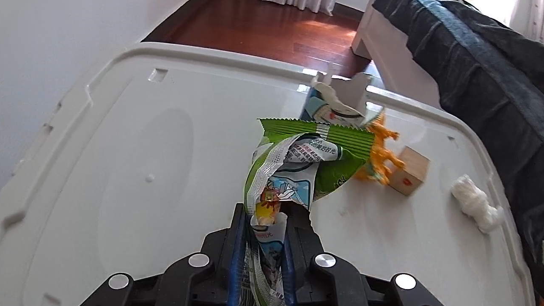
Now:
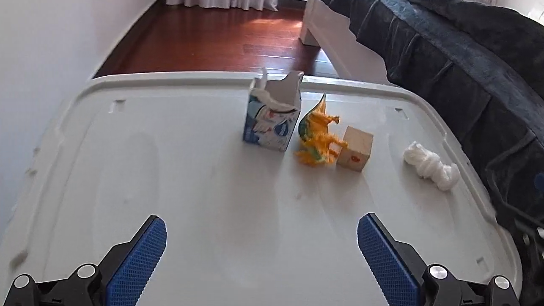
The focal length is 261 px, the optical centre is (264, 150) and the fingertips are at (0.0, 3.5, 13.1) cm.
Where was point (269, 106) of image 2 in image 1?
[331, 106]
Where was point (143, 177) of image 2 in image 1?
[173, 158]
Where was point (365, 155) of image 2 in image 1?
[418, 180]
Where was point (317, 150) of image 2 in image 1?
[373, 164]
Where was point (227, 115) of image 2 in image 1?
[274, 108]
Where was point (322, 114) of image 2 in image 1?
[382, 127]
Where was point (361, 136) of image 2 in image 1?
[418, 159]
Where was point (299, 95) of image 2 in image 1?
[364, 101]
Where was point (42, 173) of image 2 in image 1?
[59, 131]
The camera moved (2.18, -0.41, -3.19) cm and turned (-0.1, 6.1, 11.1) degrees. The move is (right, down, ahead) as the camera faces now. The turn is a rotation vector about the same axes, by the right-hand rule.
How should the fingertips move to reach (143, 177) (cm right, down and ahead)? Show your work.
Match in image 1: (173, 158)
Lens distortion: small
Corrected for the turn = (173, 158) rotated by (0.1, -6.1, -11.1) degrees = (144, 179)
Parallax in y = 179 − 177 = 2 px, too small to triangulate
Depth ≈ 25.1 cm
Right of the camera ≈ -12.6 cm
Down from the camera ≈ 2.9 cm
Offset = (right, down, depth) − fingertips = (-12.6, 2.9, 25.1) − (0.0, 3.5, 13.1) = (-12.6, -0.6, 12.0) cm
If I closed now, would that point be between the fingertips? no
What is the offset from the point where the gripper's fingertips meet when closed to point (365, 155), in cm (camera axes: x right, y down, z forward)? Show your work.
Match in image 1: (418, 180)
Lens distortion: too large to triangulate
Depth ≈ 28.3 cm
Right of the camera ≈ 11.6 cm
Down from the camera ≈ 0.6 cm
Offset = (right, down, depth) − fingertips = (11.6, 0.6, 28.3) − (0.0, 3.5, 13.1) = (11.6, -2.9, 15.2) cm
If I closed now, would that point be between the fingertips? no
